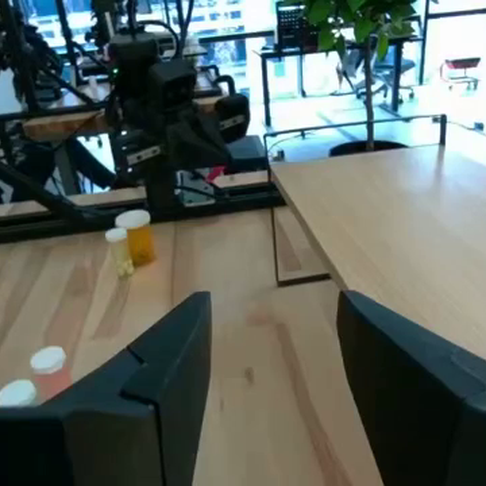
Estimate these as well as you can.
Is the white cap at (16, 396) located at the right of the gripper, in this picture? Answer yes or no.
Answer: No.
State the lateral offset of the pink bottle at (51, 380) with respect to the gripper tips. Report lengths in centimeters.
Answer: 16.6 cm to the left, more or less.
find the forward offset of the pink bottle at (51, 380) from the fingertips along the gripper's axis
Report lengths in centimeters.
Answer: It's 19.4 cm.
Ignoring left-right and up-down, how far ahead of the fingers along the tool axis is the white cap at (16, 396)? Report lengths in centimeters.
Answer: Close to 16.3 cm.
